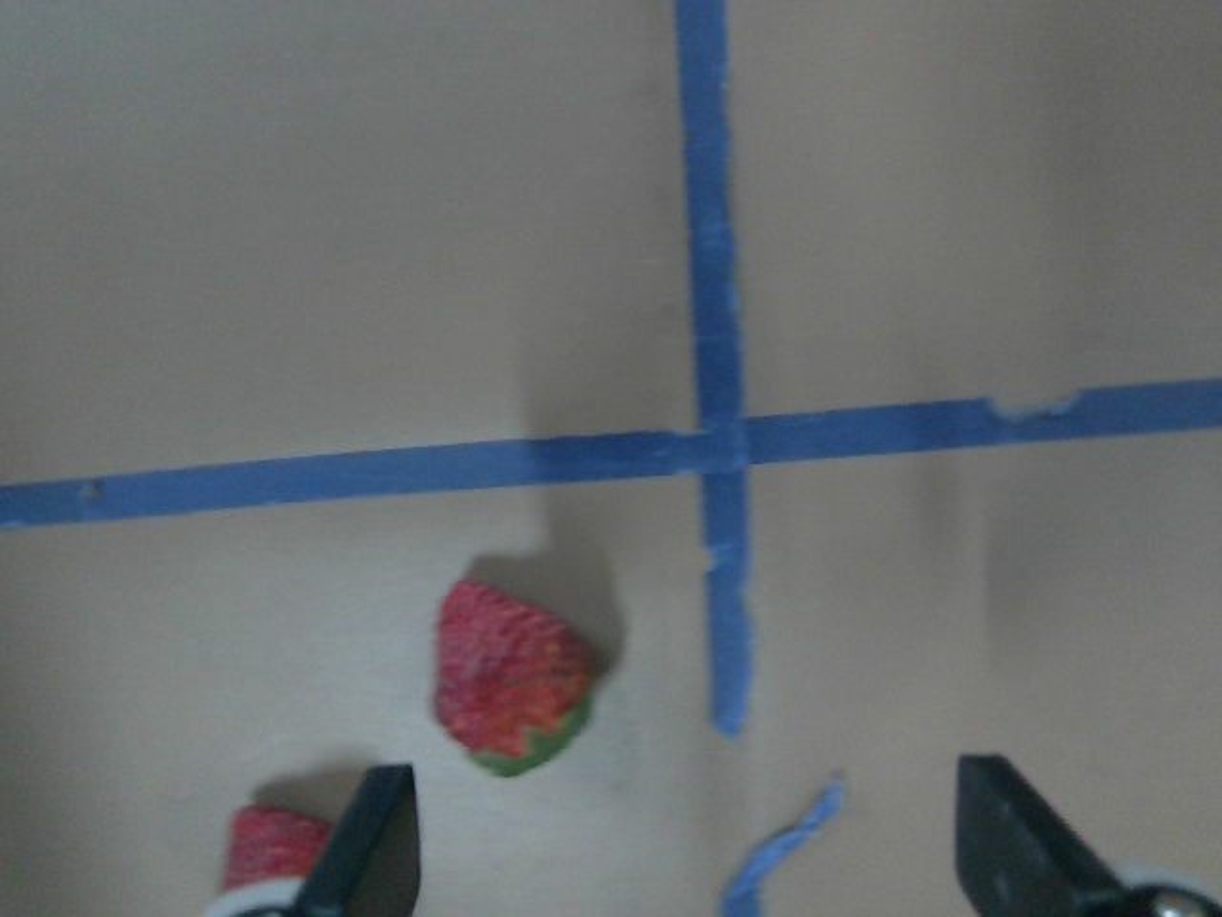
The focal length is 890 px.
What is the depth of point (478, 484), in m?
0.190
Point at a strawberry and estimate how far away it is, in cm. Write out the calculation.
Location: (516, 669)
Opposite edges: (512, 775), (517, 601)
Size in pixels = sqrt((517 - 512)^2 + (775 - 601)^2) = 174 px
Real size ≈ 3.6 cm
Distance = focal length * real size / size in pixels = 890 * 3.6 / 174 = 18.4 cm
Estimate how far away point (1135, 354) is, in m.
0.175
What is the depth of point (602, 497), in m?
0.188
